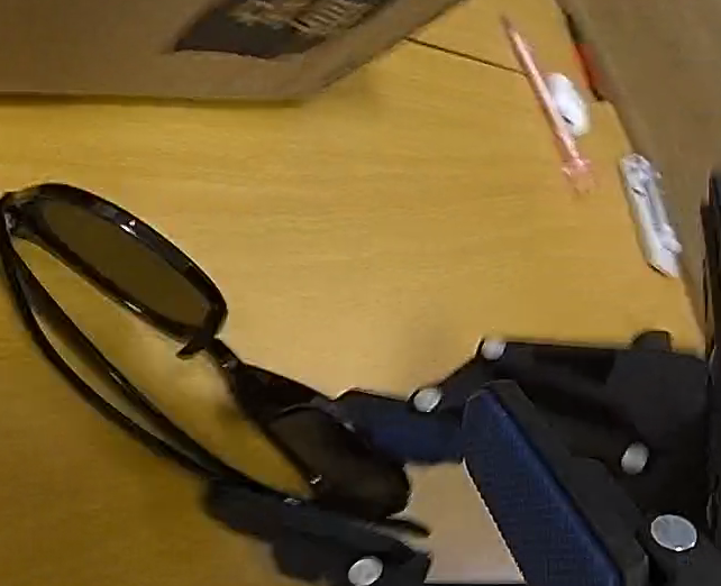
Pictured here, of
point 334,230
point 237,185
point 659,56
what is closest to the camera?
point 237,185

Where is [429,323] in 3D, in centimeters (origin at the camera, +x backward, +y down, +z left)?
(-29.4, 1.3, -3.0)

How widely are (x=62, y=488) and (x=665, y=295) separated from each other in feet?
1.856

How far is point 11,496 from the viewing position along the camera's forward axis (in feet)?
0.473

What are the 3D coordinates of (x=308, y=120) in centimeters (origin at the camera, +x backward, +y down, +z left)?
(-27.6, -7.0, 2.1)

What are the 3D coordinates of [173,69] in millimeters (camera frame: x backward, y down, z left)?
(-193, -67, 55)

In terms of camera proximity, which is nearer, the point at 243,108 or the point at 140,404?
the point at 140,404

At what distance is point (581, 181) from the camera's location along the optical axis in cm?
50.3

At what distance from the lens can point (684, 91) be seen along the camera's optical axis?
656 mm

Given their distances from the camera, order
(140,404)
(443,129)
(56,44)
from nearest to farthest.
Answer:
(56,44)
(140,404)
(443,129)

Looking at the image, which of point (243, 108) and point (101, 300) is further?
point (243, 108)

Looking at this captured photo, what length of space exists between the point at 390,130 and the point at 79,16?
0.194 metres

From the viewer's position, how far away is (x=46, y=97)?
18.3 centimetres

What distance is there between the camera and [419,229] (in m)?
0.312

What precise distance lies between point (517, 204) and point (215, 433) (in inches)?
10.39

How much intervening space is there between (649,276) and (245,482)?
485 millimetres

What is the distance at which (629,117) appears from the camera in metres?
0.699

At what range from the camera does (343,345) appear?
0.249 metres

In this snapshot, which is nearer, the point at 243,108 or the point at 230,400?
the point at 230,400

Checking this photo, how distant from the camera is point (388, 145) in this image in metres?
0.317

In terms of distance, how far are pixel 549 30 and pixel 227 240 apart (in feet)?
1.679

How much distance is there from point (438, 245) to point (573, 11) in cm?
53.4

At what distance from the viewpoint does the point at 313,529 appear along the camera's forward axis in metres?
0.174
